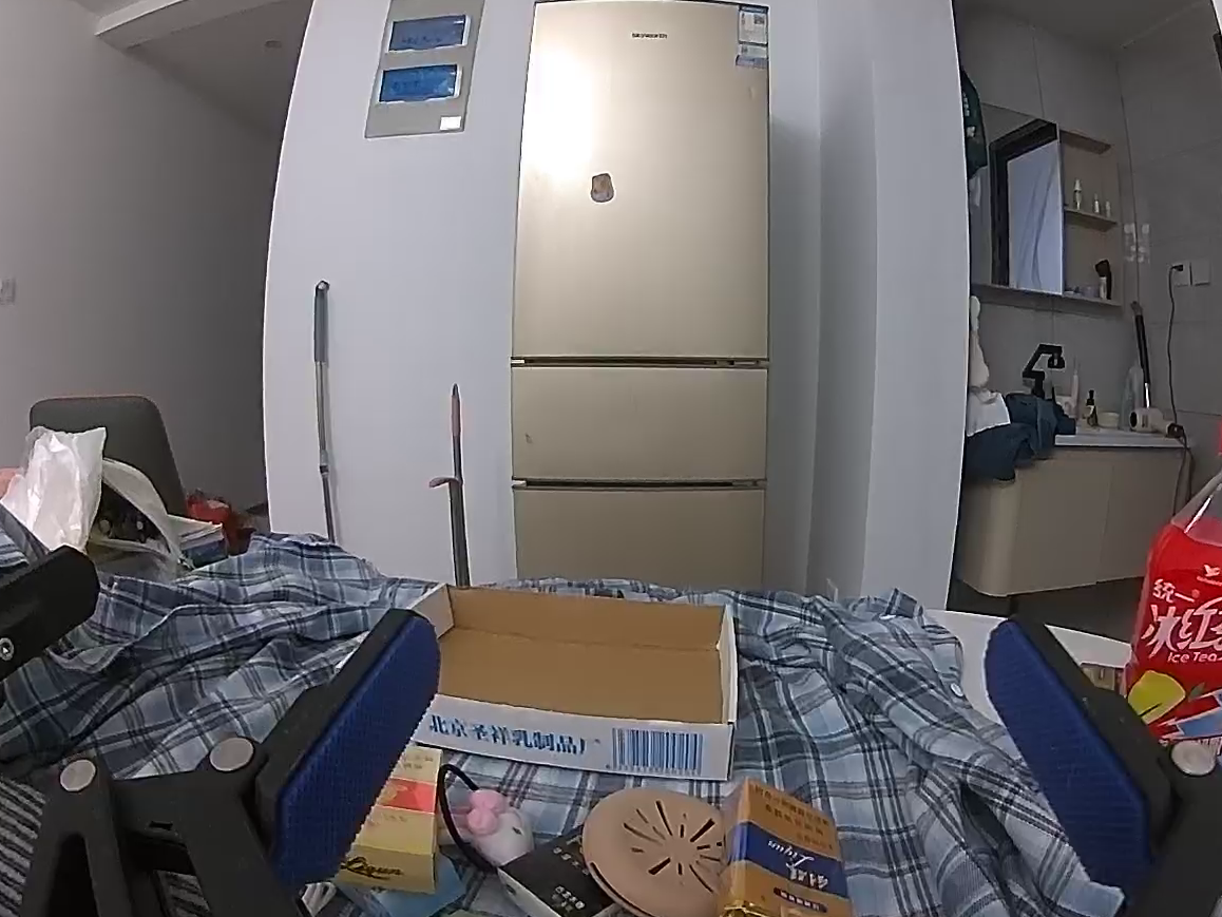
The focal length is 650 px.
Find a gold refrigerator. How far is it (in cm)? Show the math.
Position in the image: (643, 192)
Endpoints: (515, 289), (768, 294)
Apparent size = √((768 - 515)² + (294 - 289)²) = 253 px
Actual size ≈ 51.4 cm
Distance from the camera = focal length · actual size / apparent size = 650 · 51.4 / 253 = 132.1 cm
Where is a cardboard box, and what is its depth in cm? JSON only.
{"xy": [590, 683], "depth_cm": 43.6}
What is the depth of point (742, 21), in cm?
123.8
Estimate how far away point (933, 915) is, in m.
0.210
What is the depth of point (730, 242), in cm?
128.7
